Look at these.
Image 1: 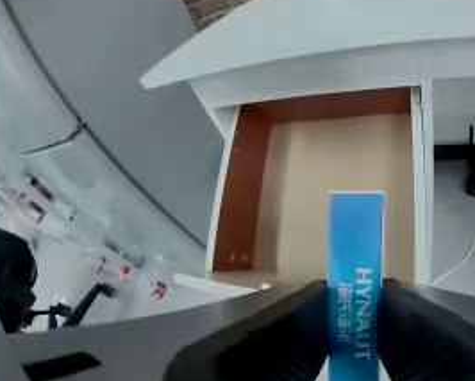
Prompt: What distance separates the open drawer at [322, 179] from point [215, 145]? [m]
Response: Straight line: 0.66 metres.

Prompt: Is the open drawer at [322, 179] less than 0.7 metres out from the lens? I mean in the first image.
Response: yes

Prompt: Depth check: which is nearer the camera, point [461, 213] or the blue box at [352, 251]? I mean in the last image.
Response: The blue box at [352, 251] is closest.

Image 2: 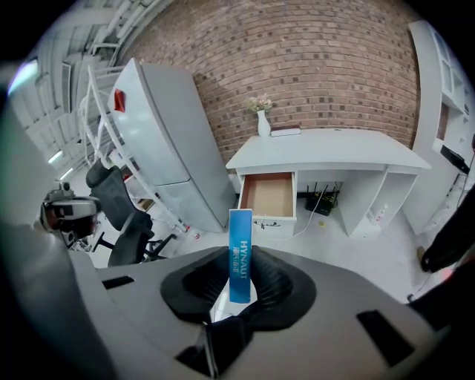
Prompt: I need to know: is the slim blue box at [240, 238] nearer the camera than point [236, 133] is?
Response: yes

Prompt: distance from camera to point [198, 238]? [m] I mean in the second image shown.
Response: 1.24 metres from the camera.

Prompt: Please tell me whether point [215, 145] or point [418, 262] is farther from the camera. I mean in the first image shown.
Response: Point [215, 145], by depth.

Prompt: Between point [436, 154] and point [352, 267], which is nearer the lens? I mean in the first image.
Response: Point [352, 267] is closer to the camera.

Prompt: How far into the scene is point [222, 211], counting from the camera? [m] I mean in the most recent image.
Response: Approximately 1.25 metres.

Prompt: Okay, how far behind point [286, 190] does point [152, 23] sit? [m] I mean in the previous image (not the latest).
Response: Around 0.28 metres, I think.

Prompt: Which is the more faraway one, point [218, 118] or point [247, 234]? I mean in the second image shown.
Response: Point [218, 118], I'd say.

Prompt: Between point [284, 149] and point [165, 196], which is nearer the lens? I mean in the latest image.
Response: Point [284, 149] is nearer.

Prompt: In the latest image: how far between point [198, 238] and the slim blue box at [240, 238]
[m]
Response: That's roughly 1.35 metres.

